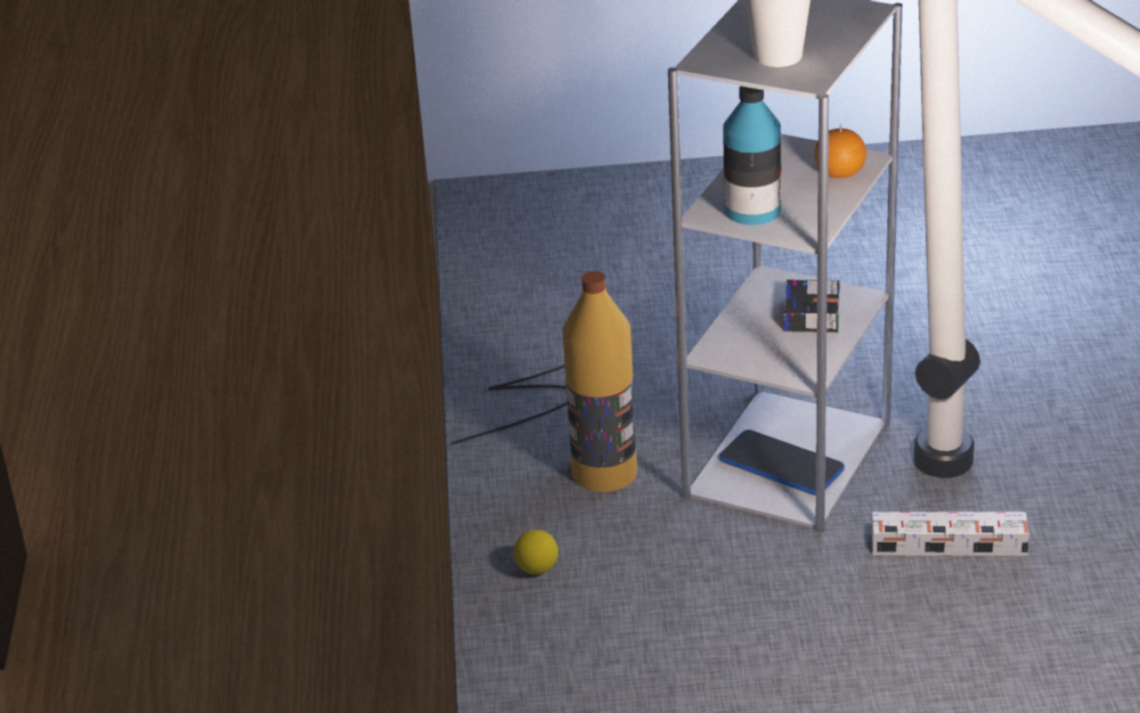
From where this photo was taken, how far away is the ball @ x=535, y=552? In feet, please. Just the number.
9.5
Guess how far the phone @ x=778, y=461 is from the lens. In feet, please. Just the number.
10.1
what is distance of the spot at pixel x=717, y=667 to the camera
In feet, please. Just the number.
9.1
Measure how far the box @ x=949, y=533 and the spot at pixel x=663, y=397 are from each other. In feet, please. Just the number.
1.7
What depth does the camera see the box @ x=949, y=533 at? In feet, please. Just the number.
9.5
